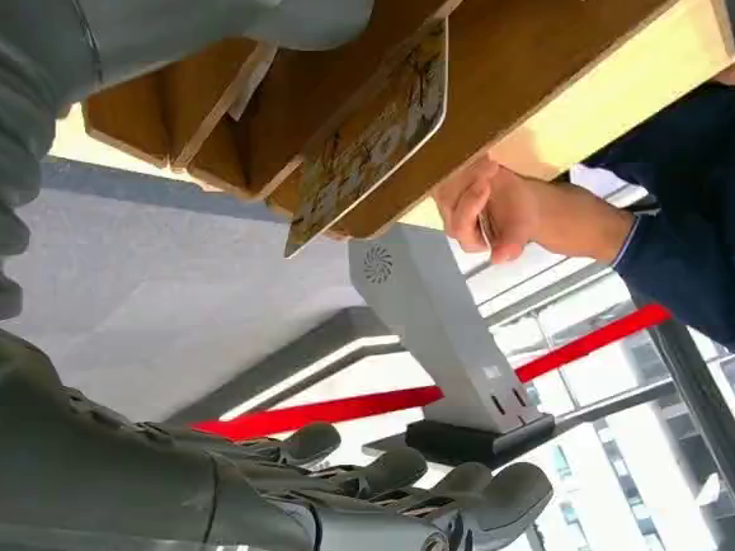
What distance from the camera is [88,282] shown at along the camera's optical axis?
1.890 m

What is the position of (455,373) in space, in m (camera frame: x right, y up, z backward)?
(0.184, -0.206, -1.138)

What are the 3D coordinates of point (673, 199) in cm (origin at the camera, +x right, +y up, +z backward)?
(36.8, 9.1, -64.2)

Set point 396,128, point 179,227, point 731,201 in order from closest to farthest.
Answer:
point 396,128 < point 731,201 < point 179,227

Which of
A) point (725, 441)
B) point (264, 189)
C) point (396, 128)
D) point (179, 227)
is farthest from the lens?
point (725, 441)

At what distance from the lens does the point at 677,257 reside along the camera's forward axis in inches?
21.49

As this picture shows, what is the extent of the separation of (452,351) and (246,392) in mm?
2428

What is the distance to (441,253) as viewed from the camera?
131.2cm

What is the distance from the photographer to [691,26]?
0.373 m

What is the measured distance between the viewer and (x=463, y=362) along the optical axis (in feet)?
3.706

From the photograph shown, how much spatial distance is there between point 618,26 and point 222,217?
1.768m

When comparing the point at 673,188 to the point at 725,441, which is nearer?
the point at 673,188

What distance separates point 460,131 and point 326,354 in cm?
299.2

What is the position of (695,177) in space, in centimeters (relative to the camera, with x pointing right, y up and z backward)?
(38.6, 11.6, -62.7)

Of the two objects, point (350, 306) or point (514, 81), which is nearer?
point (514, 81)

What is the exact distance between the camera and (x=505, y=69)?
0.134 meters

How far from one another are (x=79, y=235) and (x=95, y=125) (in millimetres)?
1700

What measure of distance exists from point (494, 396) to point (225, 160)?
105.4 cm

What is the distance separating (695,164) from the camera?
627mm

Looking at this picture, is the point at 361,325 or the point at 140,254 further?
the point at 361,325

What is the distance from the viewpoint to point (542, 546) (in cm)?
328.2

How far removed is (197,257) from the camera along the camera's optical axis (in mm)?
1971

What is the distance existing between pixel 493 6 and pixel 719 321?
22.23 inches
